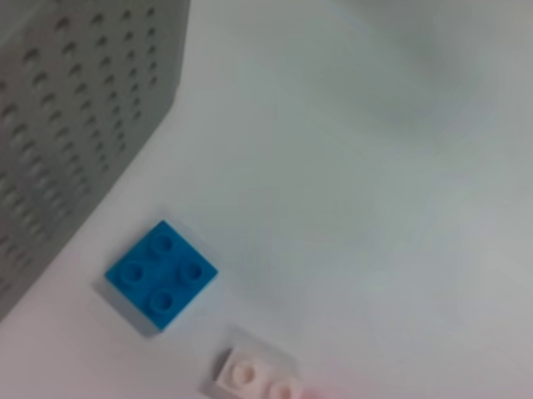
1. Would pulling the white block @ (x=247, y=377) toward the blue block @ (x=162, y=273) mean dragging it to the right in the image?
no
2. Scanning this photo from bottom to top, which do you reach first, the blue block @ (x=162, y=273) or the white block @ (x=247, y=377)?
the white block
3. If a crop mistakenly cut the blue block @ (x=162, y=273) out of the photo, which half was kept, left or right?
right
